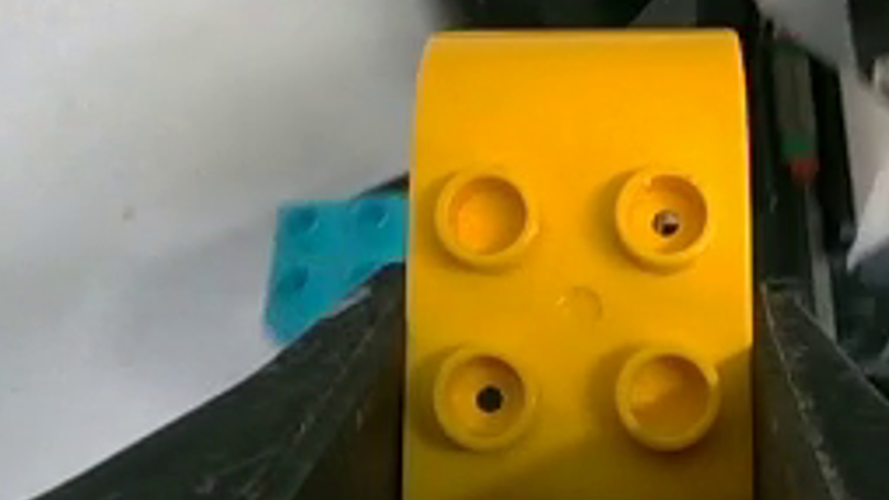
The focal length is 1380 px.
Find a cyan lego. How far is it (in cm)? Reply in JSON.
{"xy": [334, 246], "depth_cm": 31.0}
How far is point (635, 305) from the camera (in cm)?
12.9
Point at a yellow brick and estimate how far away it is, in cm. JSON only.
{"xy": [575, 473], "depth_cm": 12.6}
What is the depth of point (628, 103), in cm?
13.4
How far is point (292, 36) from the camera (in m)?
0.447
